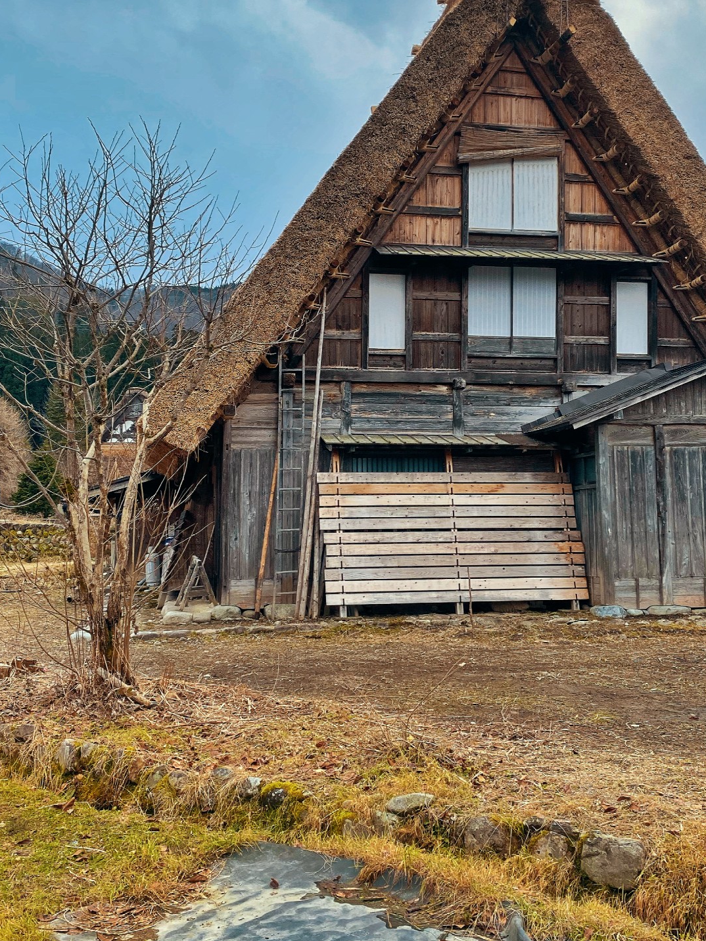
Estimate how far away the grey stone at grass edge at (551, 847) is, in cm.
435.2
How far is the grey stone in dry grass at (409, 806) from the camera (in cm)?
491.0
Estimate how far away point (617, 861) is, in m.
4.160
